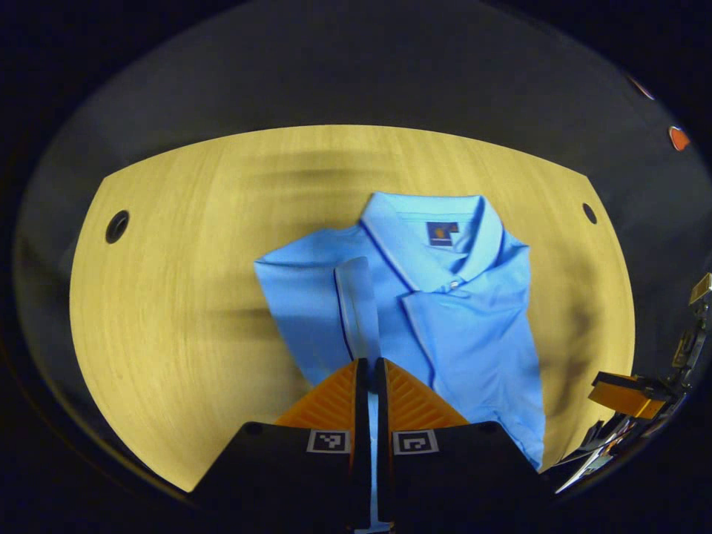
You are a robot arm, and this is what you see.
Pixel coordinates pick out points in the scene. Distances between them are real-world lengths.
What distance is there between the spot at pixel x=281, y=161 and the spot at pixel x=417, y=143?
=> 19.8 cm
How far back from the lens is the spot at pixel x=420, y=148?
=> It's about 30.2 cm away.
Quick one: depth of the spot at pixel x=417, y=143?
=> Looks like 30.5 cm.
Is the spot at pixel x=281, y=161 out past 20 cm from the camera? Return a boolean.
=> True
